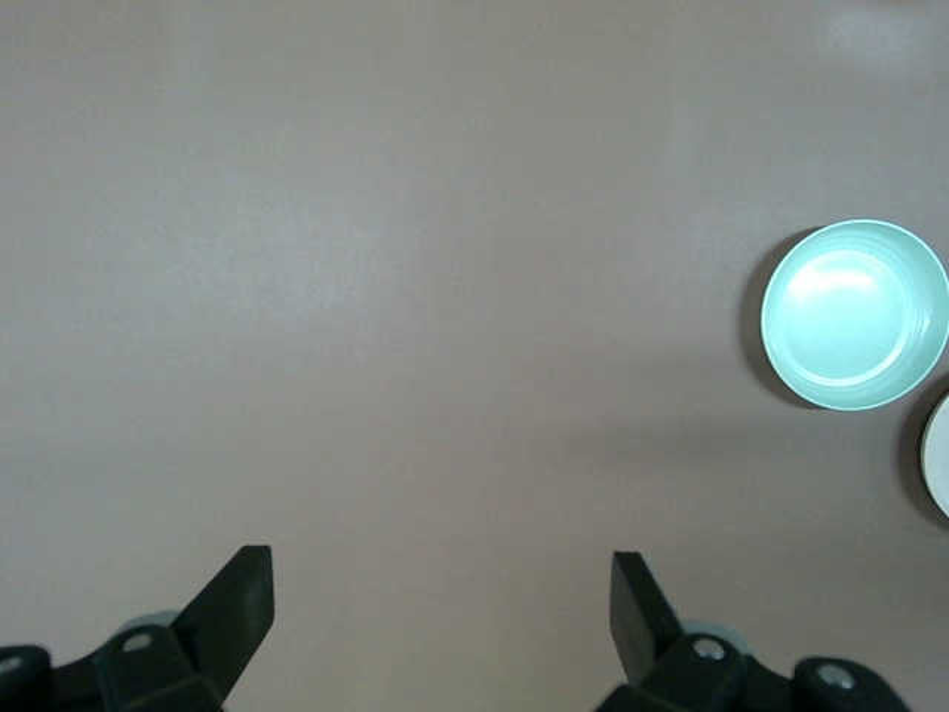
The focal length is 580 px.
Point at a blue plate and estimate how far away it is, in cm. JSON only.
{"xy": [854, 310], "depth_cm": 61.3}
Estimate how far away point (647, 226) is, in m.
0.61
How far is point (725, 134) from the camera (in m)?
0.60
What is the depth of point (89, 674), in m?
0.10
